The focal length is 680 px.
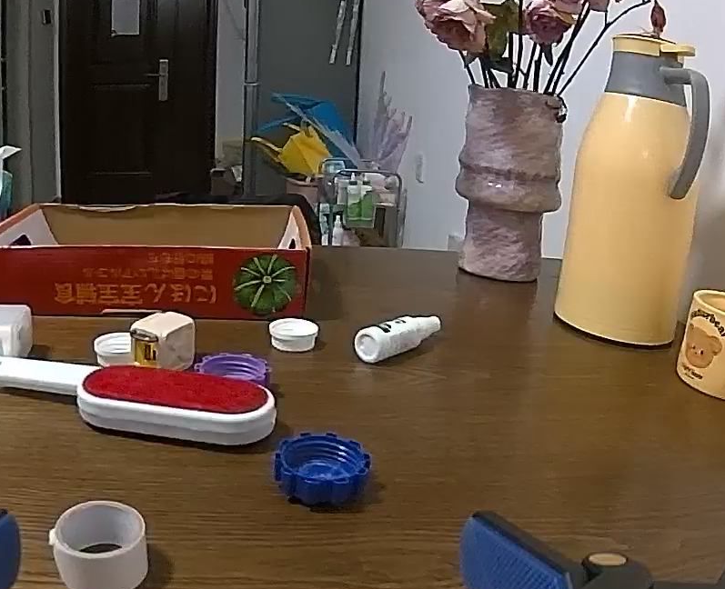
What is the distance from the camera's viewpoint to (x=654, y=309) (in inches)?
25.46

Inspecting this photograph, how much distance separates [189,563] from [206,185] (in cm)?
481.8

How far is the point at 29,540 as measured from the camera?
0.292 meters

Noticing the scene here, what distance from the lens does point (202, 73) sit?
465.0 centimetres

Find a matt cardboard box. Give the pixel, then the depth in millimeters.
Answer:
(141,273), 589 millimeters

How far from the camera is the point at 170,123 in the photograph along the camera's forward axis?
185.22 inches

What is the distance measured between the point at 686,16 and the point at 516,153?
0.346m

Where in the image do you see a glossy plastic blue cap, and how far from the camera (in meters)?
[322, 468], 0.375 meters

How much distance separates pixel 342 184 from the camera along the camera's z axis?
2247 millimetres

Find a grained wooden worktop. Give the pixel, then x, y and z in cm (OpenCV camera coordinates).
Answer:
(514, 473), at (9.7, 10.9, 40.8)

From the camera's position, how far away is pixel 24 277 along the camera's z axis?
0.573 m

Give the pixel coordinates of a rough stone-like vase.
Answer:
(509, 182)

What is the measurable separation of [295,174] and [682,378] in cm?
250.3

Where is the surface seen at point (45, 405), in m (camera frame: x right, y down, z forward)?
(-0.217, 0.075, 0.426)

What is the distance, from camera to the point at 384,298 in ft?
2.379

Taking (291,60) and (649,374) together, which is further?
(291,60)

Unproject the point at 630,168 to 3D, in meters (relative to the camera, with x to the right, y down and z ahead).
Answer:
(0.264, -0.125, 0.619)

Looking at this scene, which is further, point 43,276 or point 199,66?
point 199,66

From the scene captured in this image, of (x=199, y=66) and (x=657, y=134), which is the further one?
(x=199, y=66)

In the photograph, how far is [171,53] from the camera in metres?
4.554

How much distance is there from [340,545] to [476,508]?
0.088 meters
